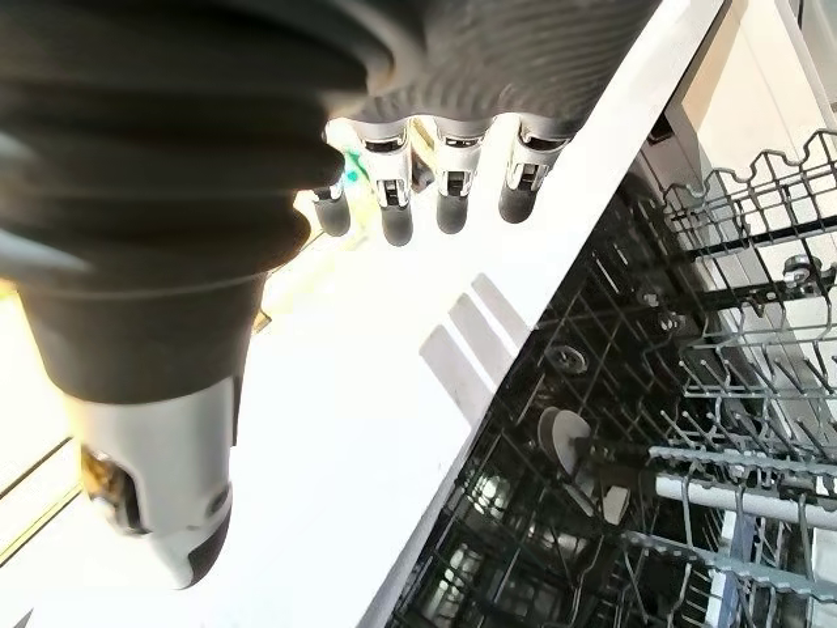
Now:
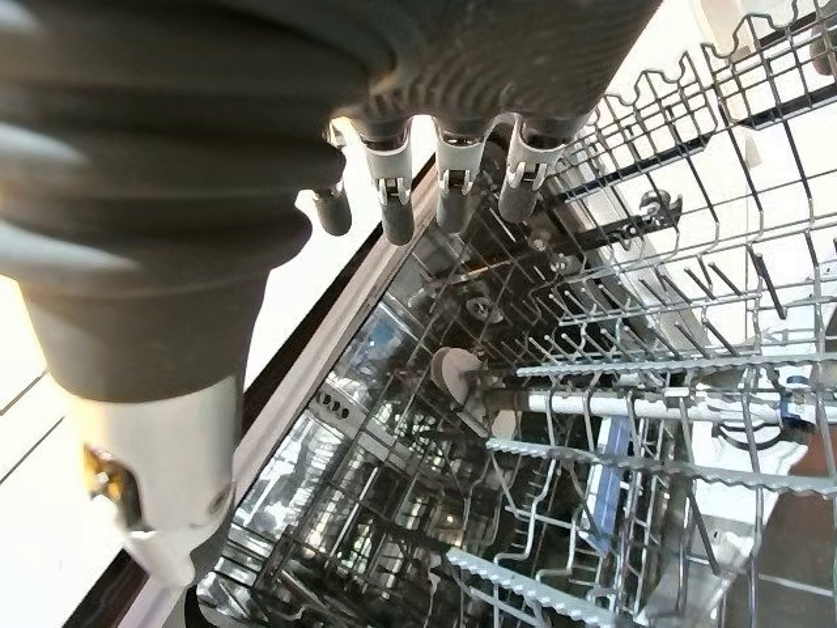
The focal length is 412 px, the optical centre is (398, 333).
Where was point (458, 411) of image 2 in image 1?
[565, 482]
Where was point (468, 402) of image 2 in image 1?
[578, 473]
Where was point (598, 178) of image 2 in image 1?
[737, 237]
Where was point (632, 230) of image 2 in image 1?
[769, 295]
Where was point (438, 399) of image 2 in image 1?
[542, 465]
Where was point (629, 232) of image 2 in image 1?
[765, 296]
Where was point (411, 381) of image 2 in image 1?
[515, 440]
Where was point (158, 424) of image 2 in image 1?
on the gripper
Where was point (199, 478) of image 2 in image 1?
on the gripper
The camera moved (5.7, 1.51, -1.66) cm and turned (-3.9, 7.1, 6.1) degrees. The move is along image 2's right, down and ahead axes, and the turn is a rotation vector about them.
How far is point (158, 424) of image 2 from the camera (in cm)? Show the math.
Match in image 1: it moves with the camera, so can't triangulate
Estimated depth: about 6.6 cm
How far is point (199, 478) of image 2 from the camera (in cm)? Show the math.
Match in image 1: it moves with the camera, so can't triangulate
Estimated depth: about 7.7 cm
